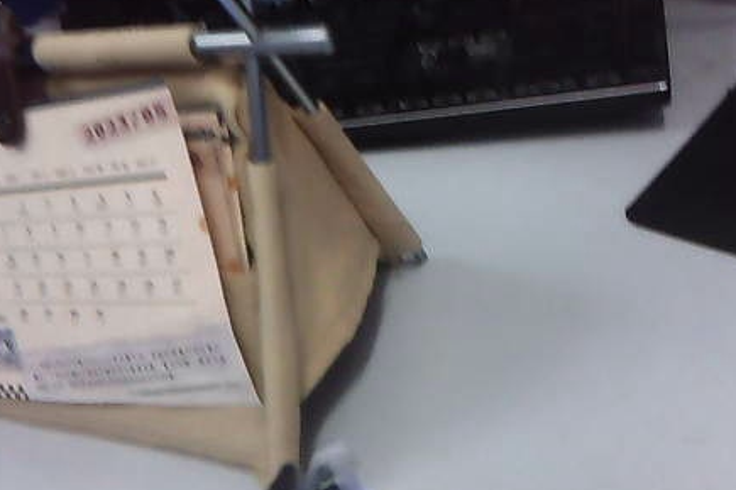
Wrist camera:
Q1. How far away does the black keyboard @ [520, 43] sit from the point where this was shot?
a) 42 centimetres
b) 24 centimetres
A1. a

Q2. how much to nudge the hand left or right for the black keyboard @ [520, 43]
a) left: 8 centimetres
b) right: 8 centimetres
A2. b

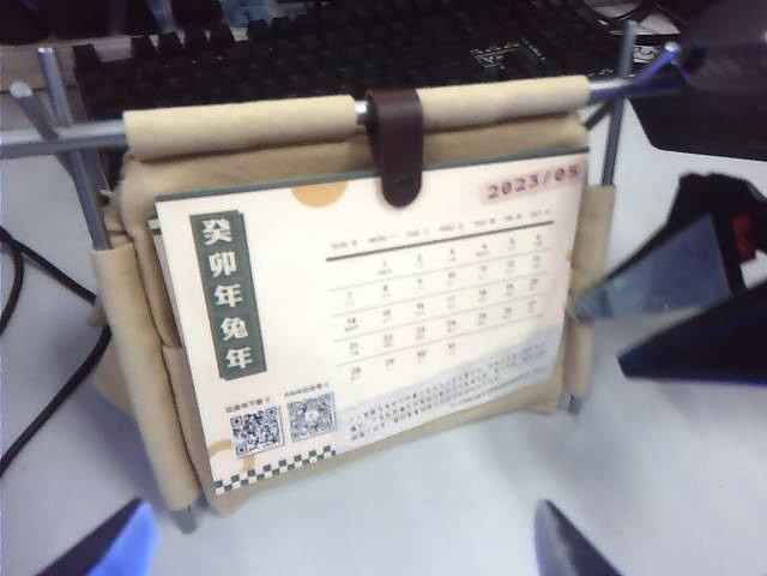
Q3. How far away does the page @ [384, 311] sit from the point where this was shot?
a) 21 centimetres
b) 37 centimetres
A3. a

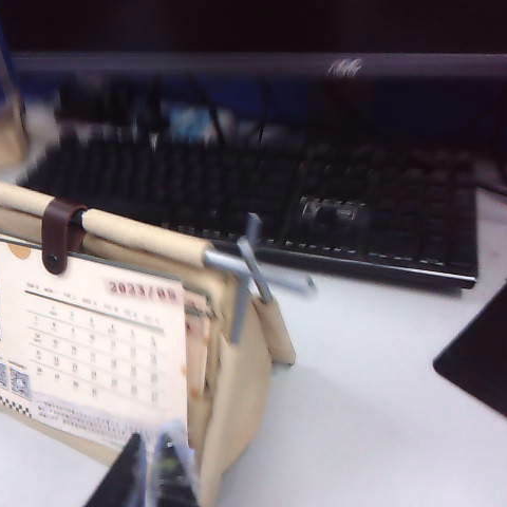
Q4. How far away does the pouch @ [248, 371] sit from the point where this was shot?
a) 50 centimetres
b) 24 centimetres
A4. b

